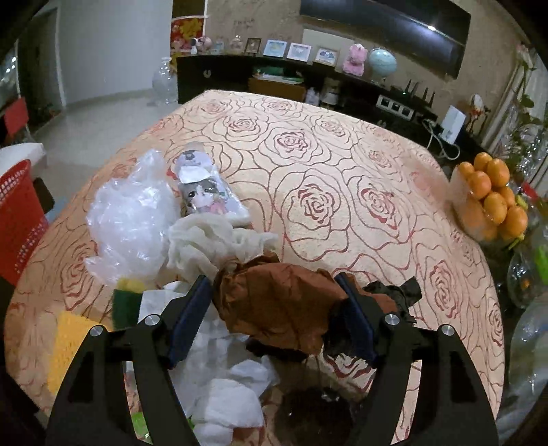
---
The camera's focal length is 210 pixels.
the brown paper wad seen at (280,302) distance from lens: 9.8 centimeters
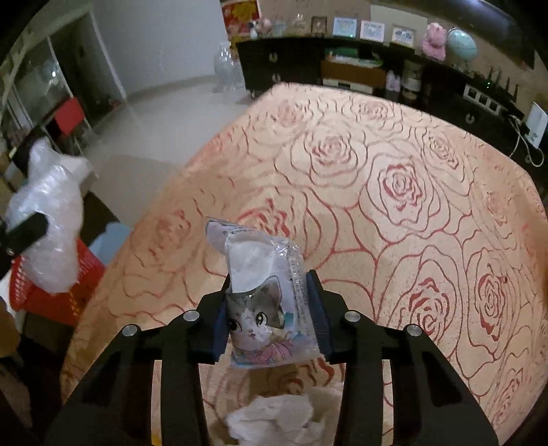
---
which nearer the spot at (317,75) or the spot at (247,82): the spot at (317,75)
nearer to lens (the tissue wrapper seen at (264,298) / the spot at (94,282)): the tissue wrapper seen at (264,298)
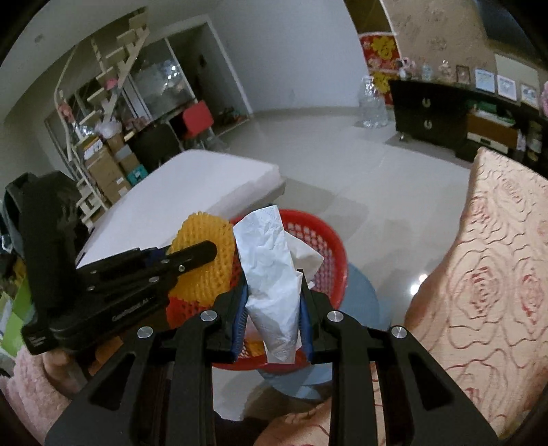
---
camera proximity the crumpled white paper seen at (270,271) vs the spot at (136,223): the crumpled white paper seen at (270,271)
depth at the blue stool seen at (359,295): 32.7 centimeters
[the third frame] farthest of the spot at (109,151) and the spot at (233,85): the spot at (233,85)
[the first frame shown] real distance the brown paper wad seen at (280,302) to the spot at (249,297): 1.7 centimeters
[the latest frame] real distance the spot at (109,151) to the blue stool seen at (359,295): 248.3 centimeters
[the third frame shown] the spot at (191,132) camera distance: 197.0 centimeters
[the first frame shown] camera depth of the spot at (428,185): 32.3 centimeters
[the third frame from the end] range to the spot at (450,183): 28.8 centimeters
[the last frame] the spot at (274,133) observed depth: 216.3 centimeters
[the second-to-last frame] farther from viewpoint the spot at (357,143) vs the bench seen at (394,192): the spot at (357,143)
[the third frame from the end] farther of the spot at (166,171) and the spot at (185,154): the spot at (166,171)
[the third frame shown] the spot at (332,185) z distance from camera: 110.6 centimeters
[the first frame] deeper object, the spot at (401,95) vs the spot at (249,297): the spot at (401,95)
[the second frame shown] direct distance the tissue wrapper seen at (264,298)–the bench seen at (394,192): 18.3 centimeters
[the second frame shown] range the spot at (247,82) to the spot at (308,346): 146.6 centimeters
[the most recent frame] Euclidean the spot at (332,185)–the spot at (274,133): 135.3 centimeters
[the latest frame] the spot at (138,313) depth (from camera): 9.4 centimeters
